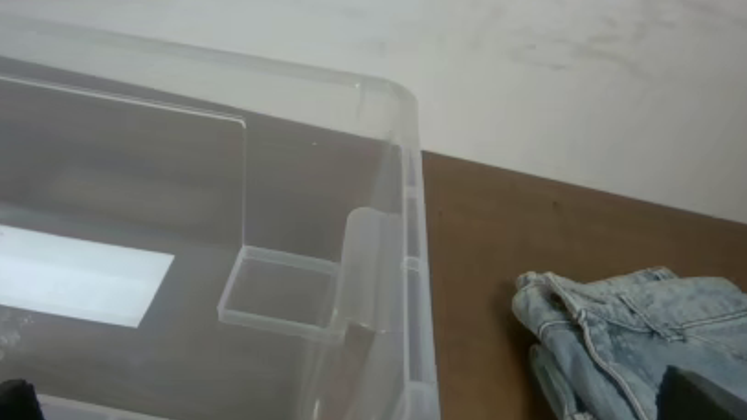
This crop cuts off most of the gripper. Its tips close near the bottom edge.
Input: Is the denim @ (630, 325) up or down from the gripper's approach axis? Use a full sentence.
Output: In the tool frame, the vertical direction toward the denim @ (630, 325) is down.
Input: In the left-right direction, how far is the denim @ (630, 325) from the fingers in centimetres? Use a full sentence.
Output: Taken left-right from the claw, the denim @ (630, 325) is located 18.1 centimeters right.
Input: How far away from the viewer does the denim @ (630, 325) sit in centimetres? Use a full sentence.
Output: The depth of the denim @ (630, 325) is 35.3 centimeters.
